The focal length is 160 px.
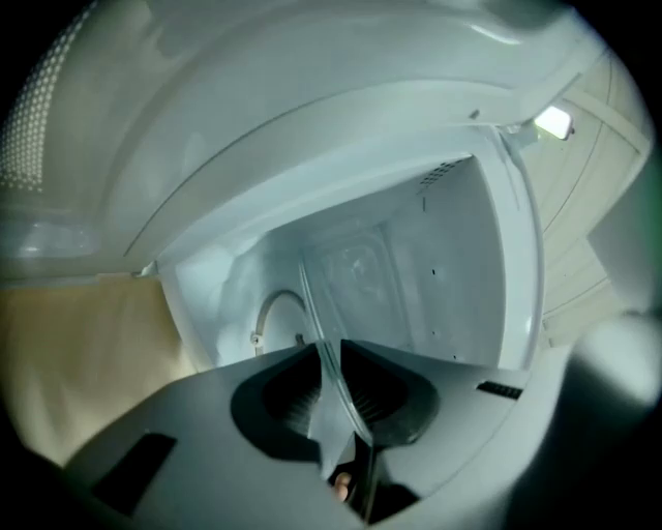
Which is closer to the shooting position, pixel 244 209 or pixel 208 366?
pixel 244 209

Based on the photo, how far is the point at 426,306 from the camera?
21.7 cm

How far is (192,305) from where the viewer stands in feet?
0.274

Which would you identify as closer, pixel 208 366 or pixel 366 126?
pixel 366 126

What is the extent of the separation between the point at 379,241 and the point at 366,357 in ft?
0.848

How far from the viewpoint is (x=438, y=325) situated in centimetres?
19.2

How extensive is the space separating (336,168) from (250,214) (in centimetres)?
4.2

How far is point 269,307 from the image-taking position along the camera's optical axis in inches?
6.87

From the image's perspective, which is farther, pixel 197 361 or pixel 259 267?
pixel 259 267

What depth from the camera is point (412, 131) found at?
39 mm

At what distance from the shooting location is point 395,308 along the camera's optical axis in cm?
31.0

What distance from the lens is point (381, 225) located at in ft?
0.947

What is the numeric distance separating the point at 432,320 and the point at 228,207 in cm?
26.9

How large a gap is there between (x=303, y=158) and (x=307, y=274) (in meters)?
0.278

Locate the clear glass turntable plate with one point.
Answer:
(311, 303)

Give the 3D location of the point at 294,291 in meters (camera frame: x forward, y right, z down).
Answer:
(0.245, -0.057, 0.042)

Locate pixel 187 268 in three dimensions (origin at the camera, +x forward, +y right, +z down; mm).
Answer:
(81, -93, 2)

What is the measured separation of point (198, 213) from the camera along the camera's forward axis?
52 mm
